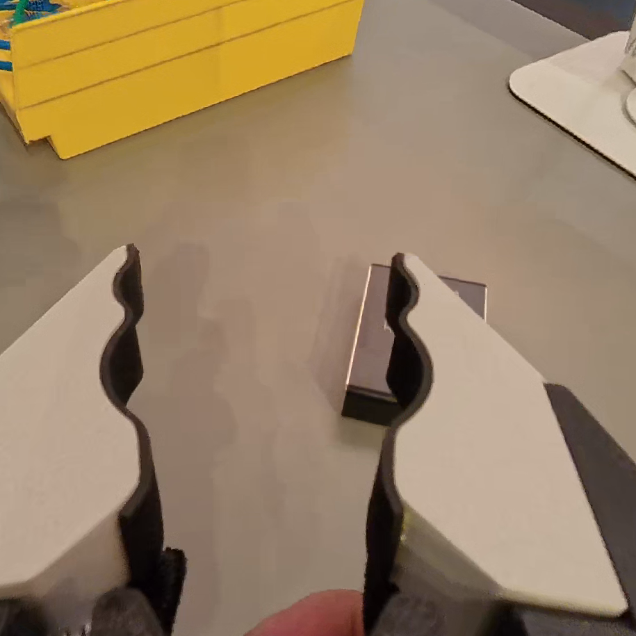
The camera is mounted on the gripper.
the surface at <28, 293> depth estimate: 31.3 cm
depth of the surface at <249, 340>: 30.6 cm
camera-nearest of the surface at <115, 327> and the surface at <543, 574>: the surface at <543, 574>
depth at the surface at <474, 575>: 6.6 cm
